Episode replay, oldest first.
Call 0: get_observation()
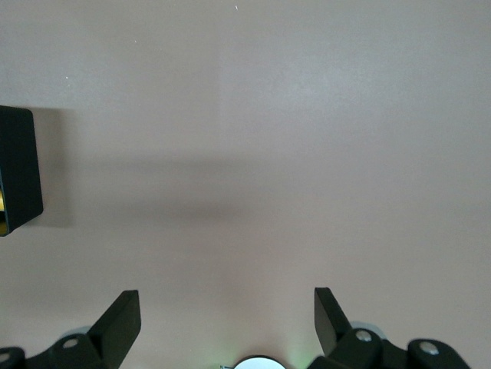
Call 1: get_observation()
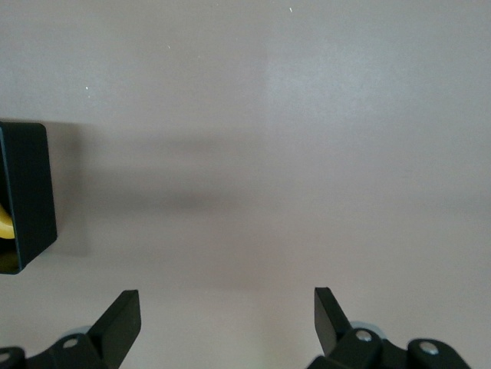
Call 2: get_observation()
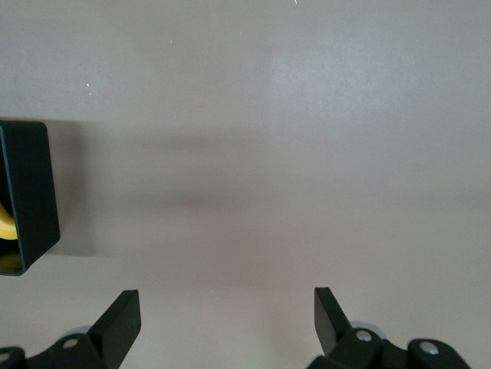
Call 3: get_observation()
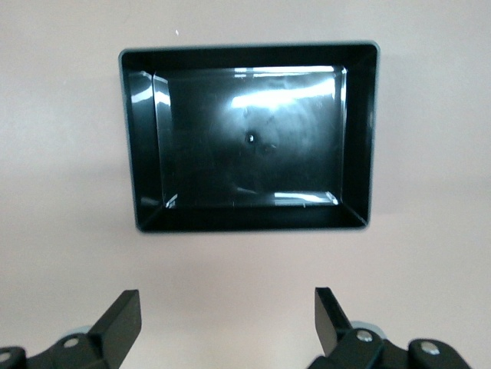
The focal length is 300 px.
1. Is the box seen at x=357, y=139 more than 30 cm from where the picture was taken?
yes
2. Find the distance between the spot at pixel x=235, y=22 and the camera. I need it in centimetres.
44.3 cm
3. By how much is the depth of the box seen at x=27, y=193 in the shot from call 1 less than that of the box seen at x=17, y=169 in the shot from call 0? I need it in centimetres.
8.5 cm
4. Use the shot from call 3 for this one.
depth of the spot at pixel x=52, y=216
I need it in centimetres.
51.7 cm
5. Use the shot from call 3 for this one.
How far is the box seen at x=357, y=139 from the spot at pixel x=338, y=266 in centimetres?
22.9 cm
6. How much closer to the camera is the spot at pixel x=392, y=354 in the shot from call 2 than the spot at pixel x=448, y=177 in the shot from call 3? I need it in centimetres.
38.4 cm
